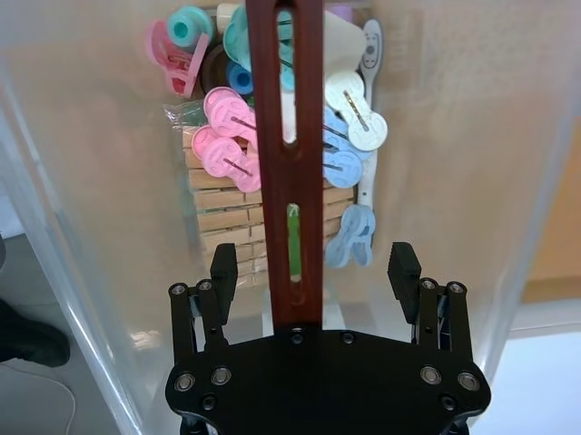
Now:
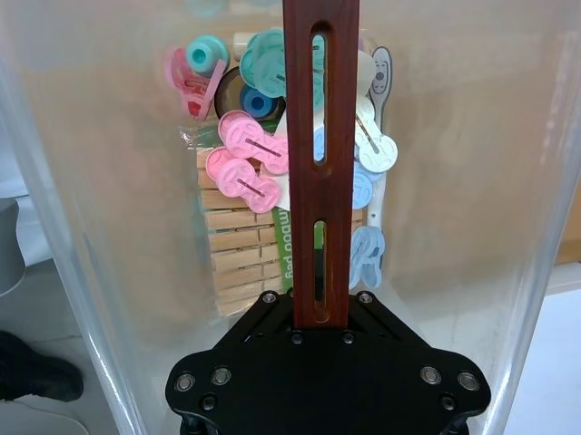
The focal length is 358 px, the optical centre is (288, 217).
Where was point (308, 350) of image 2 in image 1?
on the gripper
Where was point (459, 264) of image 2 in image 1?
[487, 288]
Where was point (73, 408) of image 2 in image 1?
[59, 373]
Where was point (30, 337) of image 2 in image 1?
[15, 301]
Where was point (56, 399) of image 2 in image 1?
[42, 364]
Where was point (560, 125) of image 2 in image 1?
out of view
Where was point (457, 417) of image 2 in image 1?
on the gripper
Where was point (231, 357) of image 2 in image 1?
on the gripper
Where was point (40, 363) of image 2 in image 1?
[25, 328]
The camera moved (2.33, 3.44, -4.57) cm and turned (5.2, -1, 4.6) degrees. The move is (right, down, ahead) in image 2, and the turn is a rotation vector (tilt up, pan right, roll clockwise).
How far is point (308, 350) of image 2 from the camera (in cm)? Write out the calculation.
Match in image 1: it moves with the camera, so can't triangulate
Estimated depth ≈ 11.8 cm
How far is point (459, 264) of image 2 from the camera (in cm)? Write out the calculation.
Match in image 1: (487, 288)
Lens distortion: small
Corrected for the turn = (487, 288) rotated by (-5.2, 1, -4.6) degrees = (506, 306)
Disparity in x = 506 - 459 = 47 px
Pixels from centre = 506 - 288 = 218 px
Depth = (focal length · move right - pixels from centre · move ahead) / disparity = (358 · 2.33 - 218 · (-4.57)) / 47 = (834.14 - (-996.26)) / 47 = 1830.4 / 47 = 38.9 cm
